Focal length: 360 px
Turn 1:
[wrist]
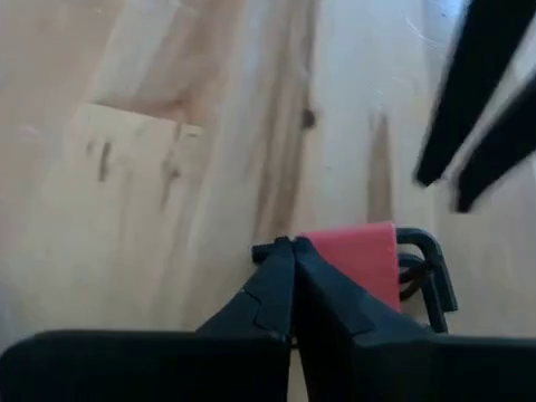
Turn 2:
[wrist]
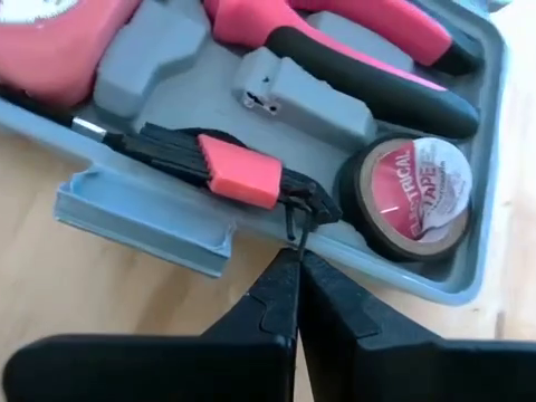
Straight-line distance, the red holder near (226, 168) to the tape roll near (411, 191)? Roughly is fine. 6 cm
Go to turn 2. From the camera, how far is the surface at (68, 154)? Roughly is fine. 9 cm
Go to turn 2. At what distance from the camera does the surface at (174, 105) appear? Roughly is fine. 12 cm
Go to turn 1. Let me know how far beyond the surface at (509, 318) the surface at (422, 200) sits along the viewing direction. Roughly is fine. 3 cm
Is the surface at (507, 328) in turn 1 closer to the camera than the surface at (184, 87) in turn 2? yep
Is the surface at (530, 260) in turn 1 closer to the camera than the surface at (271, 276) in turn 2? nope
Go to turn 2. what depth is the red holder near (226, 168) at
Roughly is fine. 9 cm
